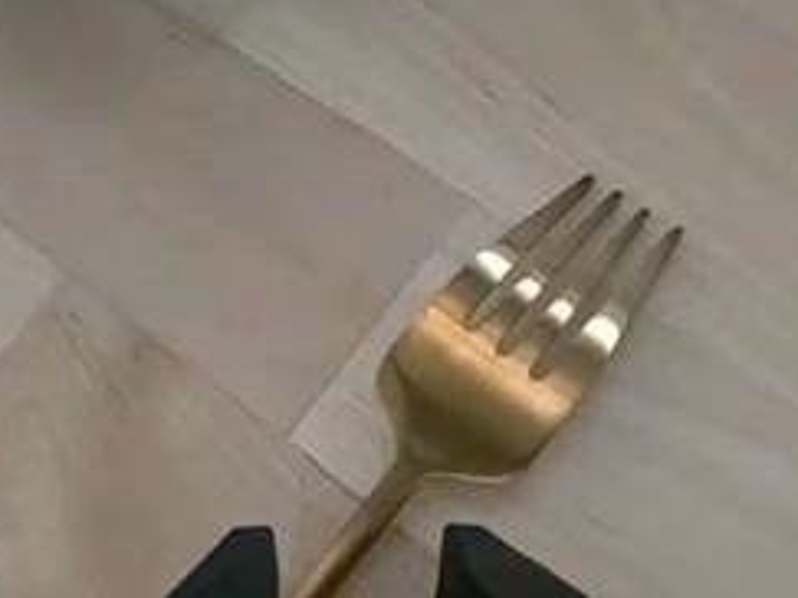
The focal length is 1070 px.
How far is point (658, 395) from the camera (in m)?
0.152
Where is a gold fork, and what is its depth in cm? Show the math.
Position in the image: (504, 353)
Edges: (384, 360), (517, 472)
Size in the image = sqrt((517 - 384)**2 + (472 - 360)**2) = 174 px
True size ~ 2.4 cm
Distance from the camera = focal length * true size / size in the image = 1070 * 2.4 / 174 = 14.8 cm
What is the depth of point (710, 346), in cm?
15.2
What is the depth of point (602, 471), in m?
0.151
